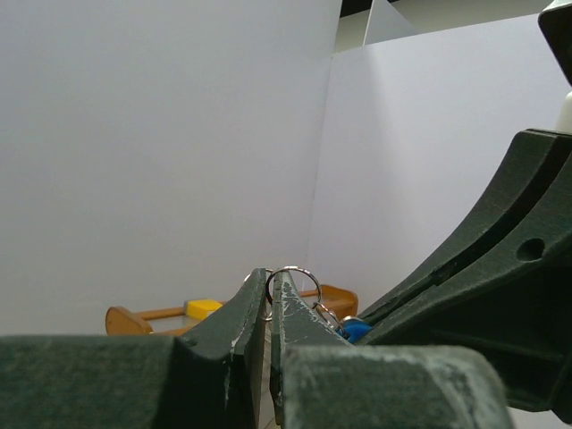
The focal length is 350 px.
Query: Which object, the surface at column 453, row 129 or the surface at column 377, row 399, has more distance to the camera?
Result: The surface at column 453, row 129
Query: Given 280 millimeters, is the surface at column 525, row 388 nearer the camera than that?
Result: Yes
Query: What distance separates the surface at column 148, row 151 from the camera (millimeters)?
Result: 583 millimeters
Query: Which is at a greater distance from the camera, the surface at column 332, row 150 or the surface at column 236, row 68?
Result: The surface at column 332, row 150
